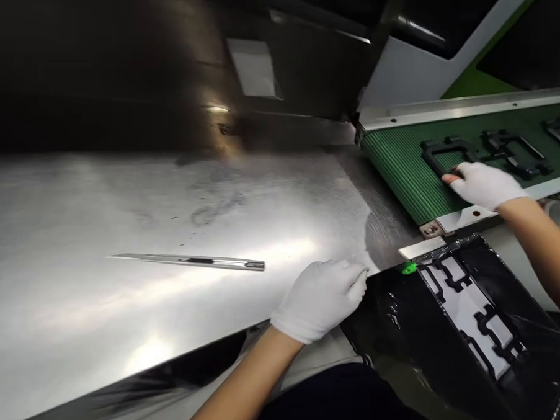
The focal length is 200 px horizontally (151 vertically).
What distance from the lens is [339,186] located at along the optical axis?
1.455 ft

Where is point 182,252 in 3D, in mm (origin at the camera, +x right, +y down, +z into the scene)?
(-123, 78, 366)

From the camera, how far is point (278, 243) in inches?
14.38

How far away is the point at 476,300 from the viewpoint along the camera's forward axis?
523mm

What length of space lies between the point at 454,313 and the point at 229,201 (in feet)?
2.63

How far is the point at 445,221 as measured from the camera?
28.3 cm

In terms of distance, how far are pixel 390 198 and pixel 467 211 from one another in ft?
0.59

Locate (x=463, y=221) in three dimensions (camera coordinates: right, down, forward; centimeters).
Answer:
(31.8, 2.7, 27.6)

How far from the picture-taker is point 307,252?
352mm

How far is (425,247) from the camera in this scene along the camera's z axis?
1.160 ft

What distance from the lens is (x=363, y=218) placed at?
1.285 ft

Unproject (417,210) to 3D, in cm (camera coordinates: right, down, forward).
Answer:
(26.2, 0.0, 34.1)

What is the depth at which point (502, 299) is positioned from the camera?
47.4cm

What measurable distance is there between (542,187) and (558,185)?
0.127 feet

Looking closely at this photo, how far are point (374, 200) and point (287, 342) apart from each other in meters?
0.35

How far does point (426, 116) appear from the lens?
408 millimetres

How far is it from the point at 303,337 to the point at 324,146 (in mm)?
504

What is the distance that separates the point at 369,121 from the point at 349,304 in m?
0.48
